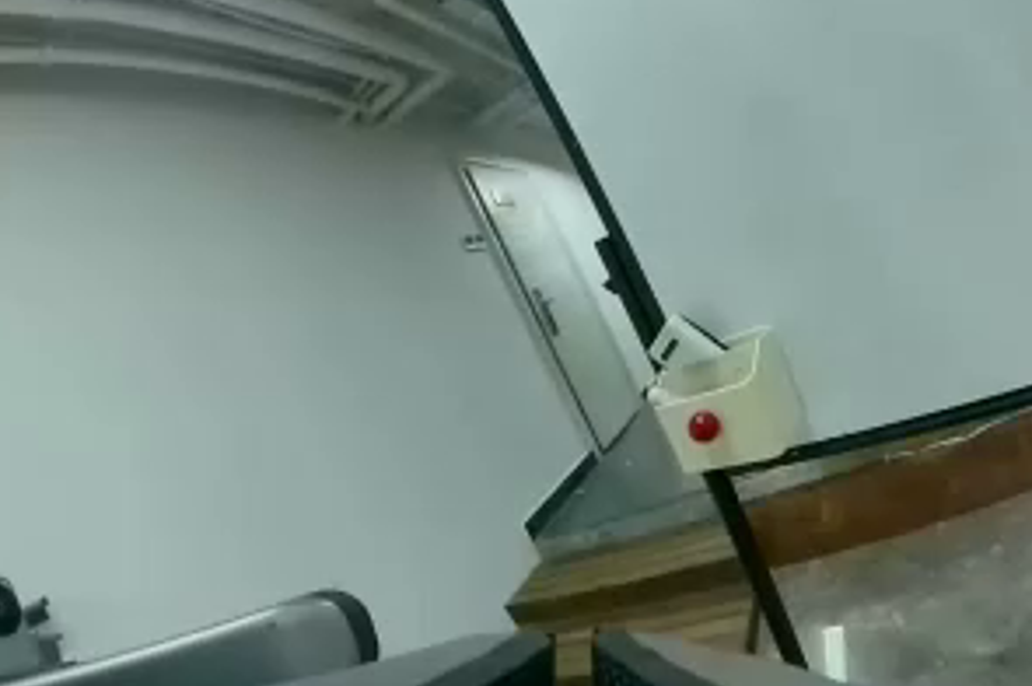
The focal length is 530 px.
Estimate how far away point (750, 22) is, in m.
0.44
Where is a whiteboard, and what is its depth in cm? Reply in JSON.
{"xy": [977, 40], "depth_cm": 33.6}
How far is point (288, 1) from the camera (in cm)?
166.6
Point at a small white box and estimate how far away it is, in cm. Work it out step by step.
Location: (729, 407)
Edge pixels: (708, 360), (757, 465)
Size in pixels = sqrt((757 - 708)^2 + (465 - 360)^2) = 116 px
Actual size: about 12.4 cm
Distance from the camera = focal length * actual size / size in pixels = 530 * 12.4 / 116 = 56.7 cm
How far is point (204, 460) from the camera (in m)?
1.46
